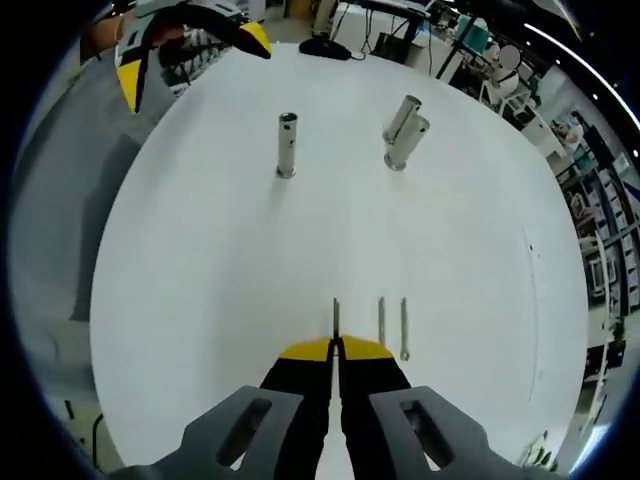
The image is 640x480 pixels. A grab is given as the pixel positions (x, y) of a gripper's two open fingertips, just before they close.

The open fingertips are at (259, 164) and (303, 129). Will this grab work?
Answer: Yes

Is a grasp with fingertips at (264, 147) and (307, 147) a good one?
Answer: Yes

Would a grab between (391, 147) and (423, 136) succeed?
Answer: Yes

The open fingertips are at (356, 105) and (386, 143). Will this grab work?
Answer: No

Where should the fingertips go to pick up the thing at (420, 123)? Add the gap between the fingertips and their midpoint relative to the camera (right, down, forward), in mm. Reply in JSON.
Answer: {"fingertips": [[388, 129], [425, 153]], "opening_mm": 43, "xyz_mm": [76, -103, 184]}

